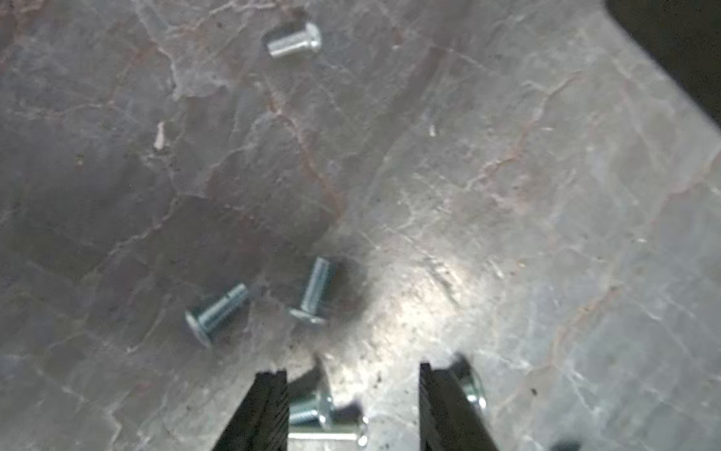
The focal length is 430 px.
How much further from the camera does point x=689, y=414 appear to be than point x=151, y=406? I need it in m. 0.040m
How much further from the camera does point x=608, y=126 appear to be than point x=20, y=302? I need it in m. 0.024m
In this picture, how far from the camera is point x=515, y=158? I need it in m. 0.126m
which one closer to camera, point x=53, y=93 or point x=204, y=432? Point x=53, y=93
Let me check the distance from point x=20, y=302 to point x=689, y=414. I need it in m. 0.205m
